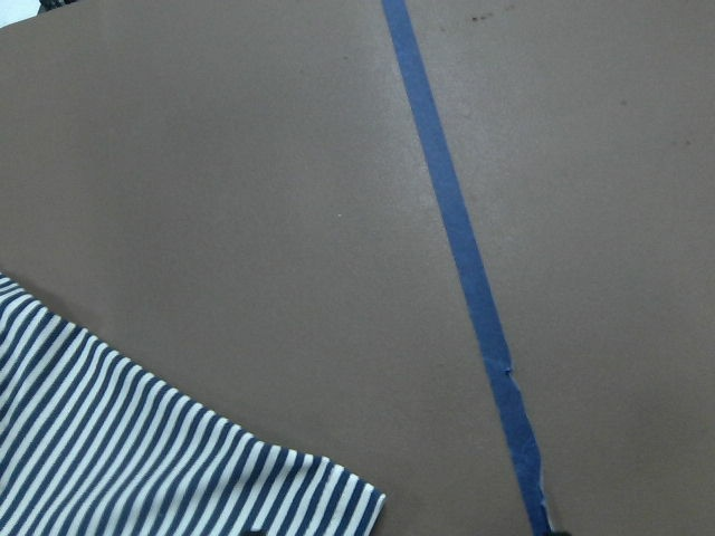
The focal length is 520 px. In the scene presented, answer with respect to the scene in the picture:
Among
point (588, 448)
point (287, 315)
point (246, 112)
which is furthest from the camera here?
point (246, 112)

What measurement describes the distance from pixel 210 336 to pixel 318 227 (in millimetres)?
62

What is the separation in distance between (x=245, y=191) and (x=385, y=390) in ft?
0.34

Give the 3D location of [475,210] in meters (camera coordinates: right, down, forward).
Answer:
(0.046, -0.022, 0.206)

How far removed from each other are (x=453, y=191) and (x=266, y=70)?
10.3 centimetres

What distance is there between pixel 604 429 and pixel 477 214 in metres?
0.09

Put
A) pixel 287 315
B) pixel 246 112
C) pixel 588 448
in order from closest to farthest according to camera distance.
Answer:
pixel 588 448 < pixel 287 315 < pixel 246 112

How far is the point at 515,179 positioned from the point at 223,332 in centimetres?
13.2

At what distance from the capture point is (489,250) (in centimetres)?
20.1

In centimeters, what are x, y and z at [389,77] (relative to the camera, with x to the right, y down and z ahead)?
(1.3, -8.3, 22.6)

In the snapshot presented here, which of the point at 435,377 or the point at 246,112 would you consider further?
the point at 246,112

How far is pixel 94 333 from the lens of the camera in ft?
0.71

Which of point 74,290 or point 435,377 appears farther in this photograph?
point 74,290

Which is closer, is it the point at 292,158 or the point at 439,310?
the point at 439,310

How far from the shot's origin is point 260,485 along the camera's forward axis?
0.19 meters

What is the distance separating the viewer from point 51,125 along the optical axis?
0.801ft

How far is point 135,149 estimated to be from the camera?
23.5 centimetres

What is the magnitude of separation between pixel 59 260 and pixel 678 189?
0.26 m

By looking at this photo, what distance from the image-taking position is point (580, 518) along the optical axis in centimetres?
17.4

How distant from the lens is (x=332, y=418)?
19.4 centimetres

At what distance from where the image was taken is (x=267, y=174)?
0.729 ft

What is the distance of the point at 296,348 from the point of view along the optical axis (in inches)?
7.96

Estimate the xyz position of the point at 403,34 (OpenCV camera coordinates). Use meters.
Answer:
(0.020, -0.103, 0.230)
